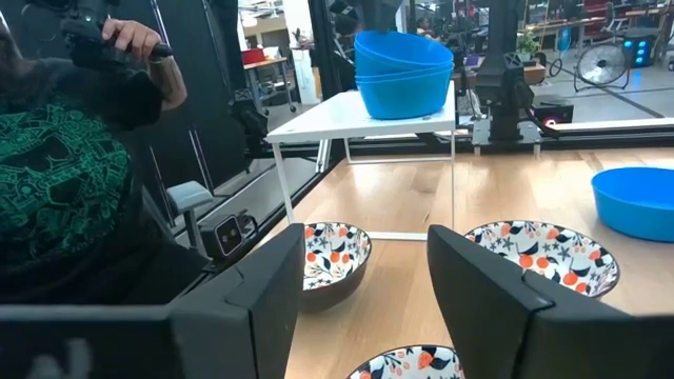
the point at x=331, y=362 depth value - 29cm.
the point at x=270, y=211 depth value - 60cm.
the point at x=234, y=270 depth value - 7cm.
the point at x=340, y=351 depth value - 30cm.
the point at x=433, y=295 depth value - 35cm.
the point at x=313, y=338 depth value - 33cm.
